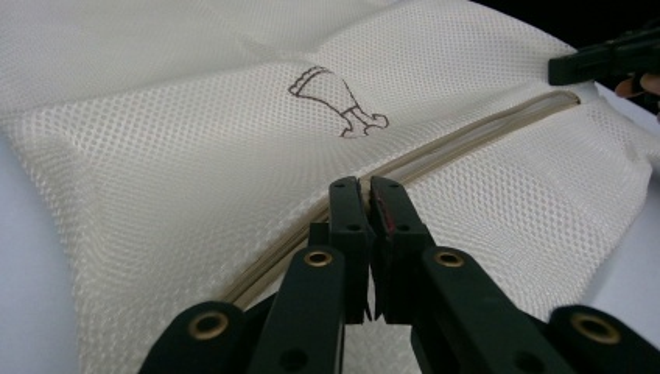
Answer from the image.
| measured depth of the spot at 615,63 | 24.6 cm |
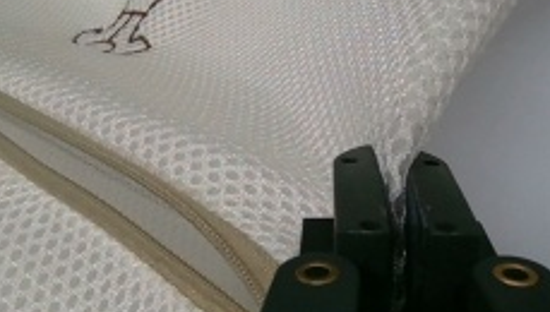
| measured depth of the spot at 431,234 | 7.4 cm |
